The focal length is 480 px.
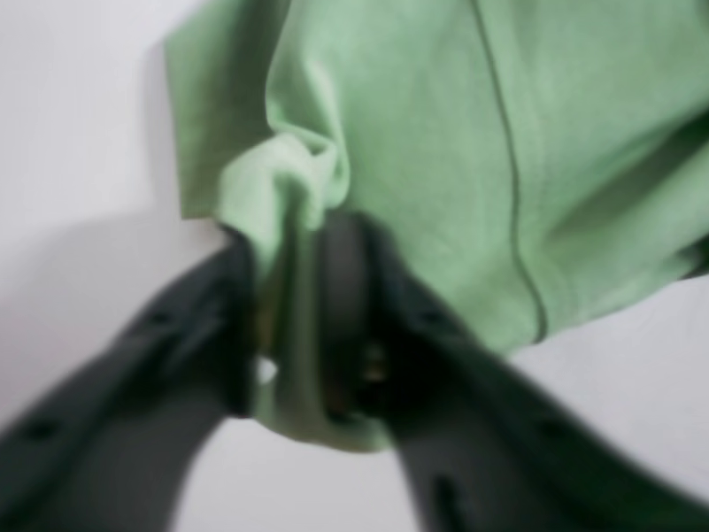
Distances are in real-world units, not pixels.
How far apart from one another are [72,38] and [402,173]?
0.429 feet

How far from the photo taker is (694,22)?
14.7cm

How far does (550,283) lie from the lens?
0.156 m

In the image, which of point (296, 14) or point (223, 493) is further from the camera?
point (223, 493)

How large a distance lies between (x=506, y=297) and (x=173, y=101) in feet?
0.416

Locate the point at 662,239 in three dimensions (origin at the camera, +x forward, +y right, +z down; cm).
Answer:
(15.3, 9.1, -0.8)

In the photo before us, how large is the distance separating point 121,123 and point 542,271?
0.512ft

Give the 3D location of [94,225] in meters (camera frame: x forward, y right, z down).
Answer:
(0.181, -0.103, -0.016)

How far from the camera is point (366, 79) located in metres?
0.142

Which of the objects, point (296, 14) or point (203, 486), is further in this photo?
point (203, 486)

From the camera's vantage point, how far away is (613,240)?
15.4cm

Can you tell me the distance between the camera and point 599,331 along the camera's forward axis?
0.179 m

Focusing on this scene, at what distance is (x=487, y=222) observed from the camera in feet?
0.514

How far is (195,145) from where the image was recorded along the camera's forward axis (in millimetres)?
158

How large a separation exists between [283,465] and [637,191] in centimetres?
16.1

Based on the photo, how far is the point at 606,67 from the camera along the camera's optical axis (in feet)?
0.491

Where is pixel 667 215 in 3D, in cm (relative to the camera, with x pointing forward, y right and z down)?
(15.2, 9.1, -1.5)

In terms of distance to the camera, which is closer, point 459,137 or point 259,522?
point 459,137

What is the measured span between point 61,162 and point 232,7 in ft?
0.294

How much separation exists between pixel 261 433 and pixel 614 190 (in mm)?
154

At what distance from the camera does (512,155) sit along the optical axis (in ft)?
0.501
